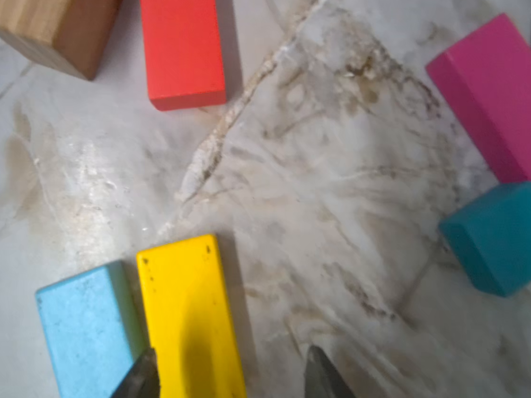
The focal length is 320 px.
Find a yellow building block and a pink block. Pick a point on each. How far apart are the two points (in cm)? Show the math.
Yellow building block: pixel (181, 271), depth ≈ 11.4 cm
Pink block: pixel (525, 127), depth ≈ 11.6 cm
Offset in the image plane ≈ 13.5 cm
Depth offset = 11.6 - 11.4 = 0.2 cm
Straight-line distance = √(offset in the image plane² + depth offset²) = √(13.5² + 0.2²) = 13.5 cm
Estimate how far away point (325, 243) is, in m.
0.128
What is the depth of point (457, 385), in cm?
12.2
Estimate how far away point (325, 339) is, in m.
0.125
